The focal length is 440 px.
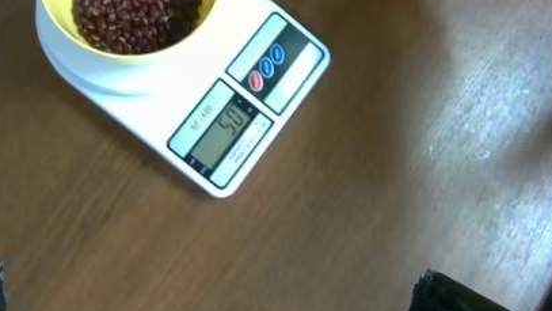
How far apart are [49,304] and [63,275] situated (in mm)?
22

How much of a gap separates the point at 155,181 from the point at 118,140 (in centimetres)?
4.3

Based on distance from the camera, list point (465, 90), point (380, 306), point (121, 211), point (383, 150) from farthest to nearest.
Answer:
point (465, 90), point (383, 150), point (380, 306), point (121, 211)

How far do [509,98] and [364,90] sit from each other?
0.132 m

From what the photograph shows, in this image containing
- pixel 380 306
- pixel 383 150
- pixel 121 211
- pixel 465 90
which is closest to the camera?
pixel 121 211

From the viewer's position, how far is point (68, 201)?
1.041ft

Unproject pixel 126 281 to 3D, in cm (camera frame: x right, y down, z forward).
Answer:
(-11.0, 9.3, 31.7)

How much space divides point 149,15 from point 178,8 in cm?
2.2

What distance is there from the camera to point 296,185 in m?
0.358

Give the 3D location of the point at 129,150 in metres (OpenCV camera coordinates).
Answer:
(-0.115, -0.004, 0.334)

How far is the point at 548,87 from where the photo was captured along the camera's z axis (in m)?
0.423

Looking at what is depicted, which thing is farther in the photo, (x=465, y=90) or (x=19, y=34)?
(x=465, y=90)

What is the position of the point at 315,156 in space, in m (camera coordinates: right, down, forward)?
(0.030, 0.001, 0.365)

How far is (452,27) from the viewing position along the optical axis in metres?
0.414

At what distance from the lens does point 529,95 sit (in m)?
0.417

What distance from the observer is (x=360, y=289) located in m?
0.354

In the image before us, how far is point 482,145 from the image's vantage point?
398 millimetres

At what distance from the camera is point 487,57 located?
1.363ft

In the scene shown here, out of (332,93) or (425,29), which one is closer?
(332,93)

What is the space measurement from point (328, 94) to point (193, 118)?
119mm

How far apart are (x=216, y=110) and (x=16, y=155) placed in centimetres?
15.8

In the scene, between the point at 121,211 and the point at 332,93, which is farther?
the point at 332,93

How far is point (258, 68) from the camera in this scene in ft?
1.137
